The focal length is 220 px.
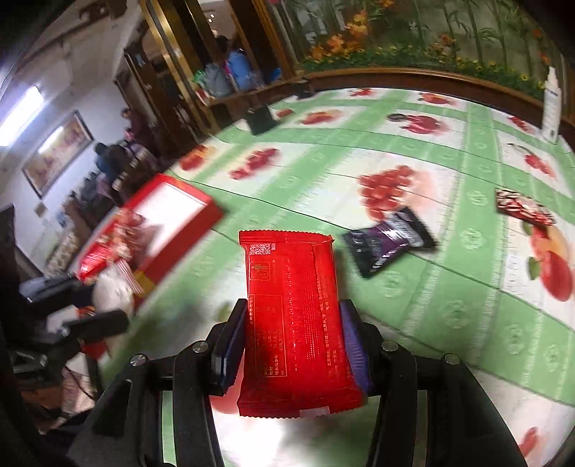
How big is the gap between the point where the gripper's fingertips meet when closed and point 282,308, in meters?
0.022

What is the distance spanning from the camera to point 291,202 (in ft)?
0.750

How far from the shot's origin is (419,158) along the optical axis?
0.707ft

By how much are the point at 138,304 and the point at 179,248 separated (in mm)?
85

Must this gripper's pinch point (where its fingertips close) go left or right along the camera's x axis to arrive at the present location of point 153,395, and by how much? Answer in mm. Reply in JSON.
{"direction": "left", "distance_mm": 51}

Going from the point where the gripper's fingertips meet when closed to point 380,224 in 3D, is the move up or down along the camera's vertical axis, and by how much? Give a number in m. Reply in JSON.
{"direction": "up", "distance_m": 0.054}

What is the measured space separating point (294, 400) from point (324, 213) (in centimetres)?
15.8

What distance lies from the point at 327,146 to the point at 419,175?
5.66 inches

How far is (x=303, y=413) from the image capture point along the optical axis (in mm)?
81

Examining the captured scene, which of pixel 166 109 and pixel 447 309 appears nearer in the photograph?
pixel 447 309

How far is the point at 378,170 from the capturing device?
0.220 m

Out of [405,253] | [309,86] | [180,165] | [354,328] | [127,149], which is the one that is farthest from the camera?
[127,149]

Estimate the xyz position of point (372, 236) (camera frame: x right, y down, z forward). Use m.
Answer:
(0.058, -0.008, 0.154)

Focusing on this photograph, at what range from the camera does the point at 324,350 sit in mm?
99

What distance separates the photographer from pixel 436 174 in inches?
7.55

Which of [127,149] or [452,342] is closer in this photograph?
[452,342]

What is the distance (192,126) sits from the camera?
10.275 ft

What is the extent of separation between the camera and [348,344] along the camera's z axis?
0.091 meters

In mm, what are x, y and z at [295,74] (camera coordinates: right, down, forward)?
(14, -1164, 1158)

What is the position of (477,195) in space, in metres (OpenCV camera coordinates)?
(0.182, -0.051, 0.157)

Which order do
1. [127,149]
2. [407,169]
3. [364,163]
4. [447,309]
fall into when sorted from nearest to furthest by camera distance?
[447,309] < [407,169] < [364,163] < [127,149]

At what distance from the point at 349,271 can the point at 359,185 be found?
102mm

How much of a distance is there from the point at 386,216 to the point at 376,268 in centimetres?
5.7

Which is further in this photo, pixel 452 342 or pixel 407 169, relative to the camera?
pixel 407 169

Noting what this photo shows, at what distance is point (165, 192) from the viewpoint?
37.1 cm

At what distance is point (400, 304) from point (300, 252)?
74 mm

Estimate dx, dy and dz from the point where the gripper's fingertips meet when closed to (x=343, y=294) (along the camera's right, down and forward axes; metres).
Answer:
(0.034, -0.005, 0.018)
